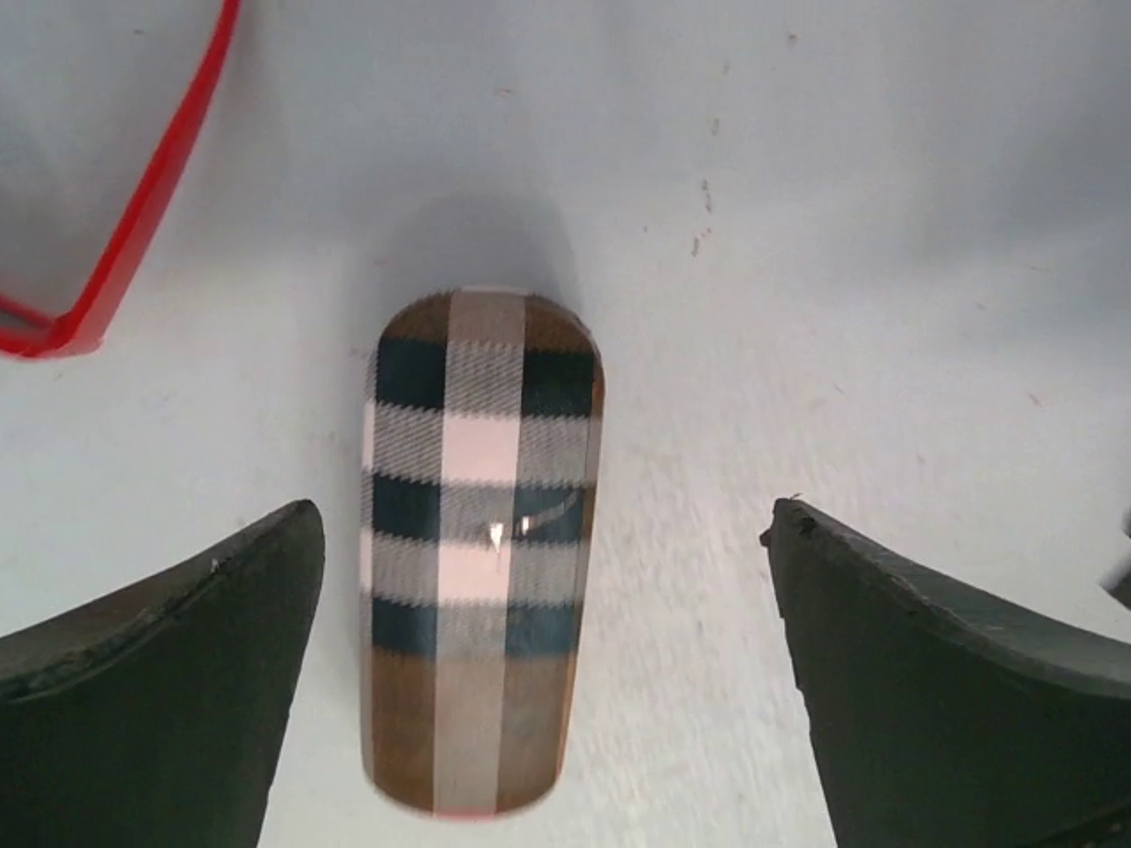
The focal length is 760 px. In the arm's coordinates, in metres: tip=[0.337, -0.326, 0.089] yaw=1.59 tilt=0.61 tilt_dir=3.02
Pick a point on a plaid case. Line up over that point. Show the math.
Plaid case: at (485, 371)
Where the gripper would land: (532, 457)
Error right in the image: about -0.012 m
Error up in the image: about 0.021 m
Image right, in the arm's axes = (cos(yaw), sin(yaw)) = (cos(1.59), sin(1.59)) = (-0.019, 1.000)
Image up, in the arm's axes = (-sin(yaw), cos(yaw)) = (-1.000, -0.019)
Move = error right * image right + error up * image up = -0.012 * (-0.019, 1.000) + 0.021 * (-1.000, -0.019) = (-0.021, -0.012) m
Goal = tip + move = (0.337, -0.326) + (-0.021, -0.012) = (0.316, -0.338) m
Distance to move = sqrt((-0.021)^2 + (-0.012)^2) = 0.024 m
Lined up already (within 0.02 m)? 0.024 >= 0.02, so no
